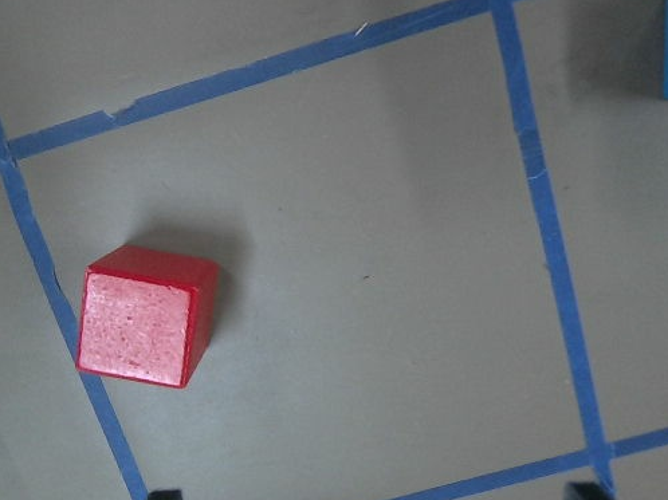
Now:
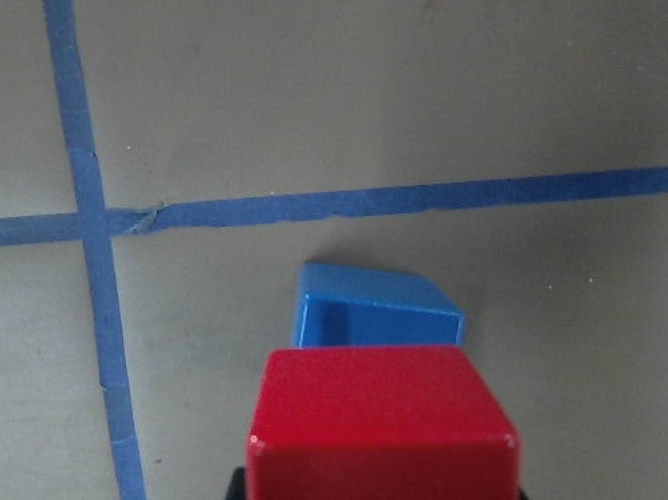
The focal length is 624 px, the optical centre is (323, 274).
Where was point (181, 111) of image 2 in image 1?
out of view
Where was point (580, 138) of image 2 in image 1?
out of view
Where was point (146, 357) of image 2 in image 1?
[549, 101]
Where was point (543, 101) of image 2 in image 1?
out of view
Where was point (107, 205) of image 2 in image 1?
out of view
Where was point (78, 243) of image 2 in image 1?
[488, 14]
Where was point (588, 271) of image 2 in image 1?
out of view
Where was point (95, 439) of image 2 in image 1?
[514, 180]
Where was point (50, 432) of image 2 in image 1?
[477, 181]
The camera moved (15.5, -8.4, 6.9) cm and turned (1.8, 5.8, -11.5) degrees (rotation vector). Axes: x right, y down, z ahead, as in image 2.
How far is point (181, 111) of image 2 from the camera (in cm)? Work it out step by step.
Same point in image 1: out of view, so can't triangulate
Depth: about 21.7 cm
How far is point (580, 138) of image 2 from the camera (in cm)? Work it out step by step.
Same point in image 1: out of view, so can't triangulate
Depth: about 22.5 cm
